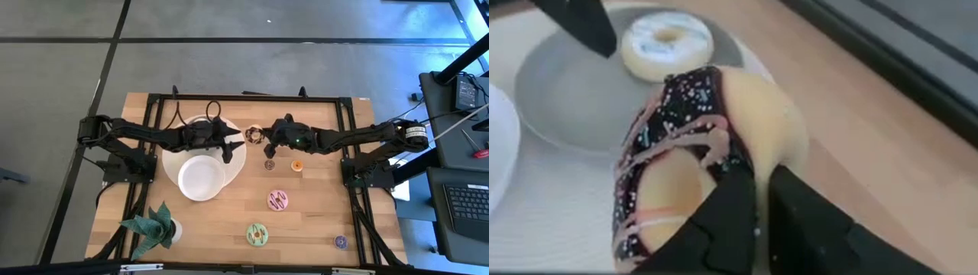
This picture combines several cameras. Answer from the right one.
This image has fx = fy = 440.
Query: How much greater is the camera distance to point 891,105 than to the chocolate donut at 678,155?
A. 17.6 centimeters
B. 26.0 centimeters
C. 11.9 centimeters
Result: B
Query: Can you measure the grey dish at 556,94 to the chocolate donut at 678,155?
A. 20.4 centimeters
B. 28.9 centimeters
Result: B
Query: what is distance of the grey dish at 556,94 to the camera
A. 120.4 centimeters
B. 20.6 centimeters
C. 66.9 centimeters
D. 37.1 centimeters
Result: D
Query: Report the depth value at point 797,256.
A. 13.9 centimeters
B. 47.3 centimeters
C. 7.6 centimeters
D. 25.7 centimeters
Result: C
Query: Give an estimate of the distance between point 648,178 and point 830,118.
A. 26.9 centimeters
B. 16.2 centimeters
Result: A
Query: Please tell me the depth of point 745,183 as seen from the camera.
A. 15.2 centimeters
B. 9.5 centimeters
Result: B
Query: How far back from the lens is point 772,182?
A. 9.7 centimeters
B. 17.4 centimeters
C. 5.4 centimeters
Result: A
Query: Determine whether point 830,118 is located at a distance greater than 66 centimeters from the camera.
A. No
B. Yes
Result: A
